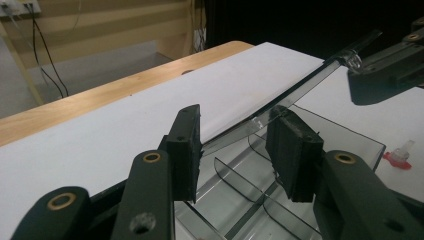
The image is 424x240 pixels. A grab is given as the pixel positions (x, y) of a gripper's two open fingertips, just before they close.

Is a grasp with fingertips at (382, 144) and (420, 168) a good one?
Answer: Yes

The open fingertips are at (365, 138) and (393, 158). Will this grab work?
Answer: No

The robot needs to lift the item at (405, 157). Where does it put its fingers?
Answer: [[387, 145], [417, 166]]

